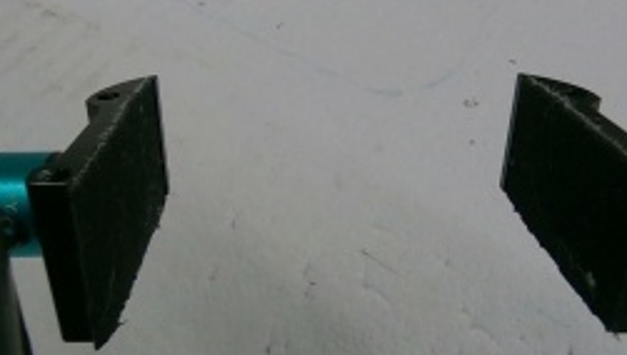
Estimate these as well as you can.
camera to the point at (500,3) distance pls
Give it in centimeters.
Approx. 25.0 centimeters
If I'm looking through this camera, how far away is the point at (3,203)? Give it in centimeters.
Approx. 7.9 centimeters
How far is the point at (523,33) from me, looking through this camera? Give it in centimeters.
Approx. 23.9 centimeters
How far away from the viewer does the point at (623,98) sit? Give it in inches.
Approx. 8.6 inches
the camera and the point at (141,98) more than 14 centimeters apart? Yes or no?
No
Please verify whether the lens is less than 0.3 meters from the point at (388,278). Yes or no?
Yes
